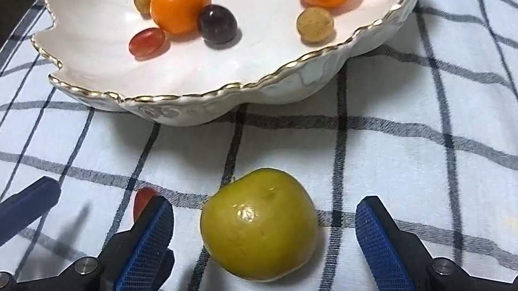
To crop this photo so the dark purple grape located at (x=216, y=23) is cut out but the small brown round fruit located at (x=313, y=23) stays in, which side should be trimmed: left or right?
left
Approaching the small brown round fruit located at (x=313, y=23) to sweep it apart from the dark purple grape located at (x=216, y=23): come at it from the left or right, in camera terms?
left
